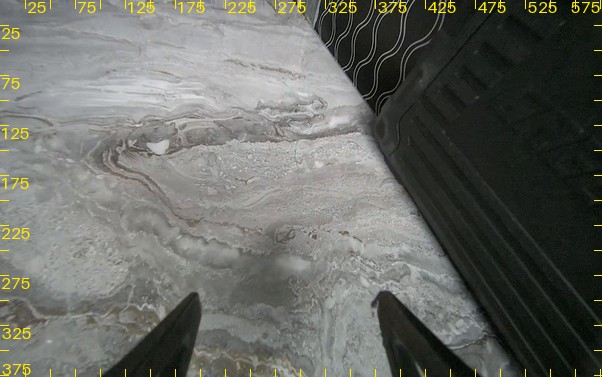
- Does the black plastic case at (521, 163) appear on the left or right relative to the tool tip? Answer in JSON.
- {"value": "right"}
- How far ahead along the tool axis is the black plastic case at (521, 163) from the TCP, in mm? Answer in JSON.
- {"value_mm": 79}
